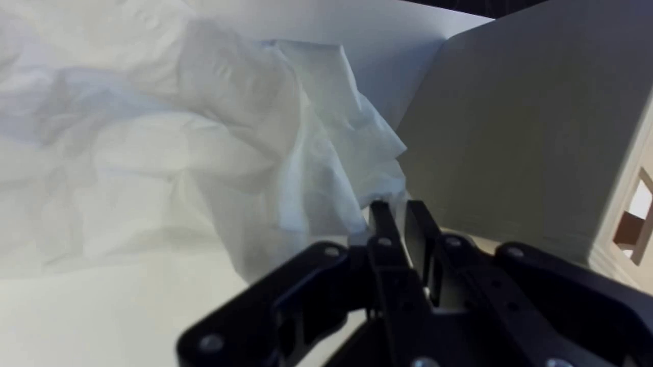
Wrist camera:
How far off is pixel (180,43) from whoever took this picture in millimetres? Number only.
188

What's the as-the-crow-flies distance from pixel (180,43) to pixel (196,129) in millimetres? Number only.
44

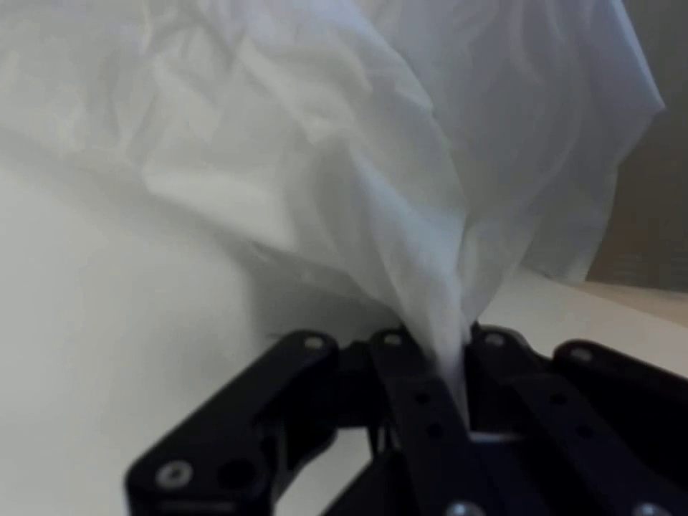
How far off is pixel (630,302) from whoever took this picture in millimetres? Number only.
183

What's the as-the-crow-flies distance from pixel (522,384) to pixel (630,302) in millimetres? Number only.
105

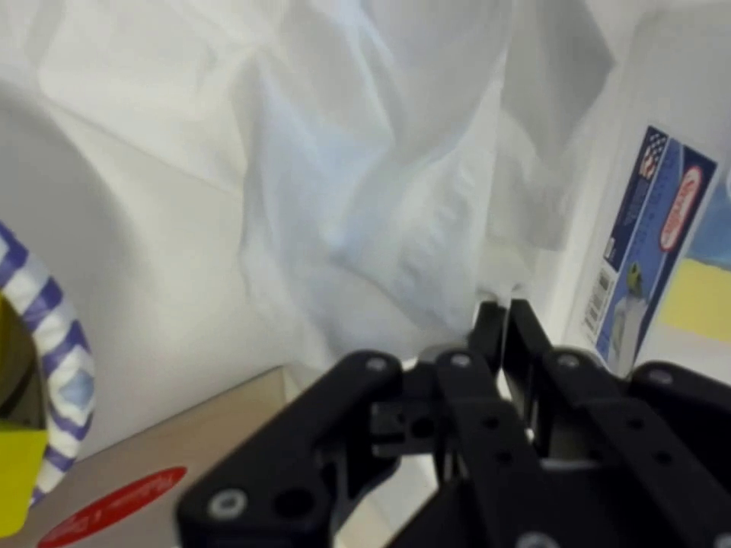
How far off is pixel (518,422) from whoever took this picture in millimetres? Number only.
95

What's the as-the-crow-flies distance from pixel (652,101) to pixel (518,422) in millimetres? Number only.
149

